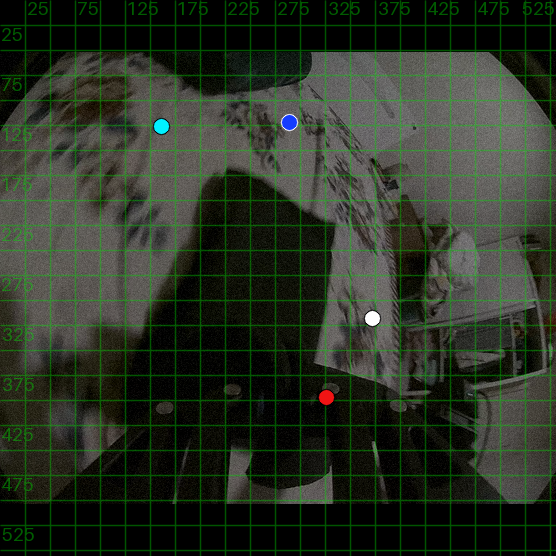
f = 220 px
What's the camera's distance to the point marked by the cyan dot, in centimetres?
Approx. 23.1 cm.
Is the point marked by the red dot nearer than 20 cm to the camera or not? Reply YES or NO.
YES.
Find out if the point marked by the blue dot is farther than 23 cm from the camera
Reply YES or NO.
YES.
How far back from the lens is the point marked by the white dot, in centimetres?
Approx. 54.8 cm.
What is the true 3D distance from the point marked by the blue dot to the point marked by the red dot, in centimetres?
Approx. 66.1 cm.
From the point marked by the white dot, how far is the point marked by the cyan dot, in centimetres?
Approx. 62.5 cm.
